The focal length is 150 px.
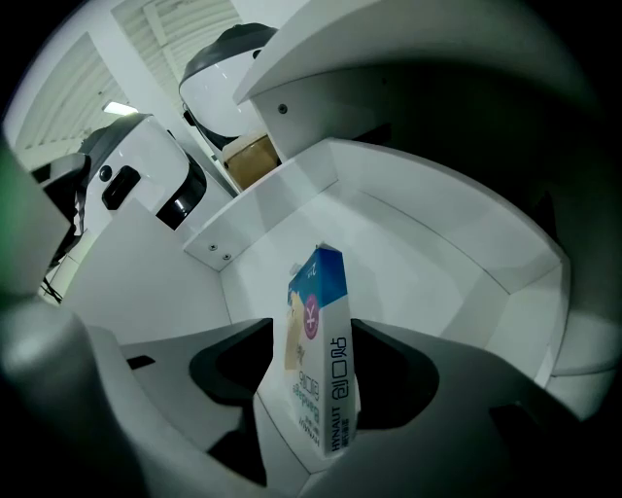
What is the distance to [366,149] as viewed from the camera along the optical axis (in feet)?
0.52

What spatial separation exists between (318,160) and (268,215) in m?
0.12

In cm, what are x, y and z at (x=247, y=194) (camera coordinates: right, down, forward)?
(-9.2, -8.1, 19.8)

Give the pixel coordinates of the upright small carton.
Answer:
[322,350]

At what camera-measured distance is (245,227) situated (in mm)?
225

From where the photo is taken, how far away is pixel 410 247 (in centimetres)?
15.4

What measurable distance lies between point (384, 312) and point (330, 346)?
8.5 cm

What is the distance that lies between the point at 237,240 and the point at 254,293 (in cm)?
9.3

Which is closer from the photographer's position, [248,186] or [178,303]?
[178,303]

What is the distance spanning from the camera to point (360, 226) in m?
0.20

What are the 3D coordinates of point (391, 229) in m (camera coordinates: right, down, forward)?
(0.105, -0.026, 0.175)

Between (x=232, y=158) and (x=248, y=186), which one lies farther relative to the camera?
(x=248, y=186)

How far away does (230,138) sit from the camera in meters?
0.41

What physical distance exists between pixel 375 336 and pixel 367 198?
0.660 feet

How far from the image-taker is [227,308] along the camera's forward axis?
0.20m

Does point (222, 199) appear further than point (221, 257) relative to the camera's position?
Yes

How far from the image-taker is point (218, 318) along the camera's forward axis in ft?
0.57

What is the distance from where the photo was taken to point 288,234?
23.3cm
